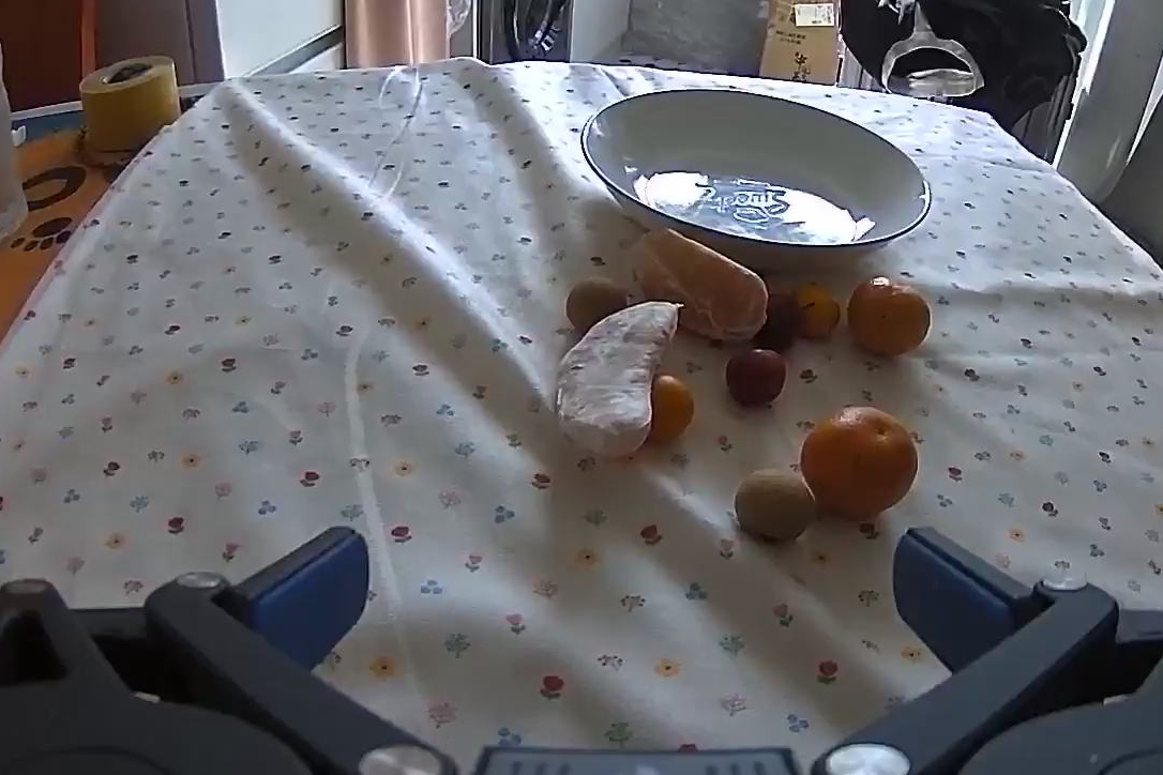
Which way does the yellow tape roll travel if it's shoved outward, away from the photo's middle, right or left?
left

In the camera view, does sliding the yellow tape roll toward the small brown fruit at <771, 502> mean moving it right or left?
right

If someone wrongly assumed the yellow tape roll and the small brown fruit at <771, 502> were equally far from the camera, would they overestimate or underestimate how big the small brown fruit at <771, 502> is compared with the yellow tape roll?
overestimate

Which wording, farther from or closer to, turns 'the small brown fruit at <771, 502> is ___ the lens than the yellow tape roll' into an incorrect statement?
farther from

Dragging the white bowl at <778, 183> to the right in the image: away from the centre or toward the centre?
away from the centre

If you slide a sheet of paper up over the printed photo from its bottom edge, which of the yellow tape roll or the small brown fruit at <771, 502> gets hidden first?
the small brown fruit

